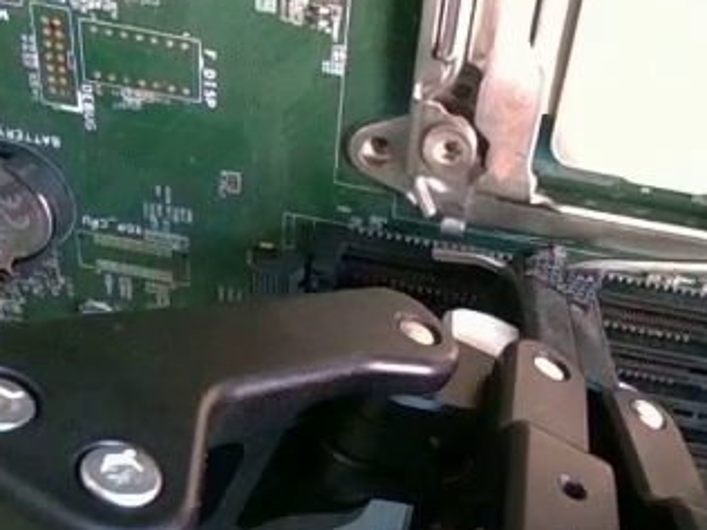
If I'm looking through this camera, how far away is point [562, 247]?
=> around 15.4 centimetres
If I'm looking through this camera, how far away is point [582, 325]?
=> around 13.7 centimetres
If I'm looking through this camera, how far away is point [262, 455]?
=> around 10.2 centimetres
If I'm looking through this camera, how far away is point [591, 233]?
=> around 15.1 centimetres
